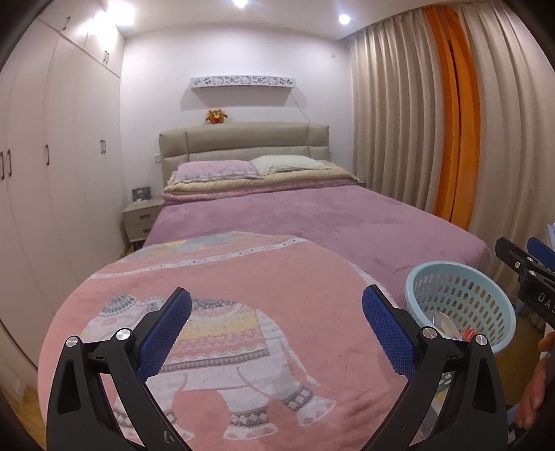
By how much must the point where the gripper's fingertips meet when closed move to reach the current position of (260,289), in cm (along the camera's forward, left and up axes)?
(18.4, 2.7, -5.5)

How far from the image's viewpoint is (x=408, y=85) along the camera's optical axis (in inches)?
56.61

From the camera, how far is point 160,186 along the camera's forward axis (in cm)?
200.7

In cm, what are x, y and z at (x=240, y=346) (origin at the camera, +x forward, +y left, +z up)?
(22.1, 4.4, -13.6)

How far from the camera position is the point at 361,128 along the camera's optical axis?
2.259 meters

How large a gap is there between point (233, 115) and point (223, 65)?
599mm

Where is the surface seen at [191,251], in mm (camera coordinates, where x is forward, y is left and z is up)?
(411, 178, -44)

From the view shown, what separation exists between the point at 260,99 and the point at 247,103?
0.513 feet

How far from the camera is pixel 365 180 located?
95.34 inches

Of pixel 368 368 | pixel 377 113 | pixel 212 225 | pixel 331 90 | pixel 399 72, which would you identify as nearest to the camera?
pixel 368 368

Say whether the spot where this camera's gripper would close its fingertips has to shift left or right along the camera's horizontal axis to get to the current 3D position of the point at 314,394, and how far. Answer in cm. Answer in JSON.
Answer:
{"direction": "right", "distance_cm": 3.5}

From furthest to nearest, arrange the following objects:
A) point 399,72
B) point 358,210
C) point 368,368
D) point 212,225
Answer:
point 399,72 > point 358,210 > point 212,225 > point 368,368

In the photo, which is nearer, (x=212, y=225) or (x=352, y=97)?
(x=212, y=225)

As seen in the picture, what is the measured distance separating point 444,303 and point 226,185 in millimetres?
1499

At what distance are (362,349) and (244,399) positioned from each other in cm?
14.1

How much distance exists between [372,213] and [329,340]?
1.077m

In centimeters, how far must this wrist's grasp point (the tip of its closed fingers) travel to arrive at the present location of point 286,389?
13.0

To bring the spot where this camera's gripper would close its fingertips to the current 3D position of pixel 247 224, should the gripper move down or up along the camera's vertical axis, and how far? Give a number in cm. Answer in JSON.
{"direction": "up", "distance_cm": 6.0}

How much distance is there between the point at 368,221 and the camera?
3.415 feet

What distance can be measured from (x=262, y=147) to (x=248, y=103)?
1.796ft

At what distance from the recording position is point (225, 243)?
1.444ft

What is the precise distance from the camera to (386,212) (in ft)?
3.873

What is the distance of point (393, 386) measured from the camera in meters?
0.153

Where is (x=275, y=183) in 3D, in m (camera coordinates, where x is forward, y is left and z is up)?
(1.630, 0.025, 0.362)

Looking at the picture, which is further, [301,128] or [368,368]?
[301,128]

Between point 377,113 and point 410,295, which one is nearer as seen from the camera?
point 410,295

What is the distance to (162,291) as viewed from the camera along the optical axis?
0.986 ft
